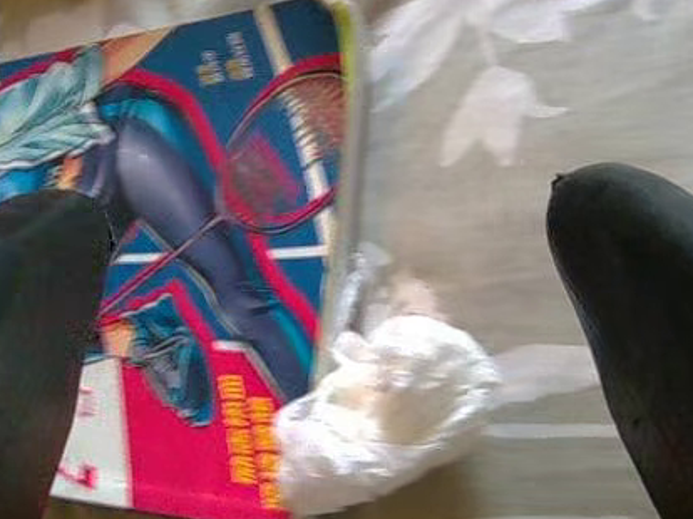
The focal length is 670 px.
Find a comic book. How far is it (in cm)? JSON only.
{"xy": [208, 129], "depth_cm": 20.5}
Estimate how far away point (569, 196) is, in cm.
9.4
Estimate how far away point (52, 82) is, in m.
0.235
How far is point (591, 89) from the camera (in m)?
0.185
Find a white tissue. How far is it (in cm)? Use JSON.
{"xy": [397, 409], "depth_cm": 14.8}
